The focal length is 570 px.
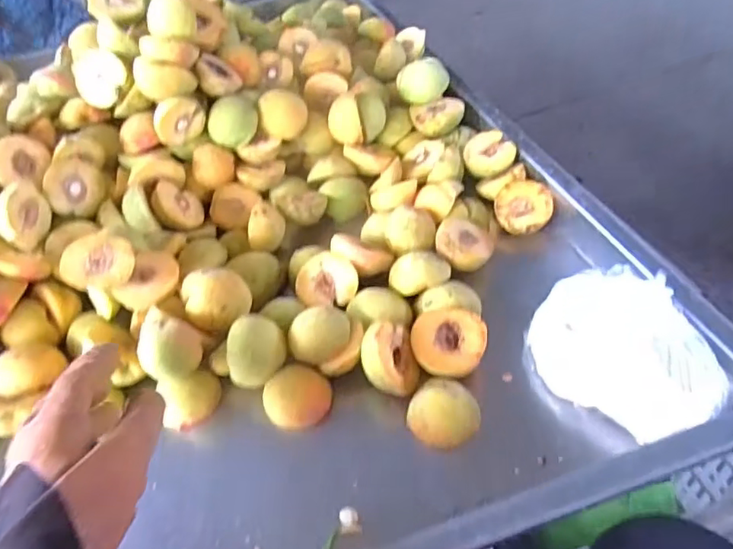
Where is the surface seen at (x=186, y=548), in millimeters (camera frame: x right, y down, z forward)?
(-137, 208, 427)

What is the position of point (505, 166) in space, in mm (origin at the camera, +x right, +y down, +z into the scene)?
(160, -124, 655)

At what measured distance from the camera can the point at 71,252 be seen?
579mm

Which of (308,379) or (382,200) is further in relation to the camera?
(382,200)

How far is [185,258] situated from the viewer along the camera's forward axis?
0.585 m

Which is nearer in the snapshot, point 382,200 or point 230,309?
point 230,309

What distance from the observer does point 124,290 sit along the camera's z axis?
1.816 ft

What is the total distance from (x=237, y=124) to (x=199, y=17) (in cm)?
13.9

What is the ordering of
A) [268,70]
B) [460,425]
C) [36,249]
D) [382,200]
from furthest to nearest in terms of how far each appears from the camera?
[268,70], [382,200], [36,249], [460,425]

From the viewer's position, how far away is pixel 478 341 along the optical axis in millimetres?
494

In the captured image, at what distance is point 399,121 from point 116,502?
0.575m

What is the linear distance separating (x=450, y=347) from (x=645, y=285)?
167 millimetres

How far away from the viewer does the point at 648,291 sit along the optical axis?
0.468 metres

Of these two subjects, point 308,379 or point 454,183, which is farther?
point 454,183

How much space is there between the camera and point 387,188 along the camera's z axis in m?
0.676

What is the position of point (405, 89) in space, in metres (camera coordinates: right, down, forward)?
(0.052, -0.249, 0.761)

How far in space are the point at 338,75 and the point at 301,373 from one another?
0.424 m

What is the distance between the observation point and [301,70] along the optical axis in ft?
2.464

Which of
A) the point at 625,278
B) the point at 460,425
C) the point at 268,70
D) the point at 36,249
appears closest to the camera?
the point at 460,425

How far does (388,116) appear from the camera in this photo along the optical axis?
0.756 meters

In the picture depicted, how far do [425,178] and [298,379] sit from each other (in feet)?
0.967

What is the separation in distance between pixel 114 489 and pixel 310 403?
7.82 inches

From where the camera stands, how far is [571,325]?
0.503 metres
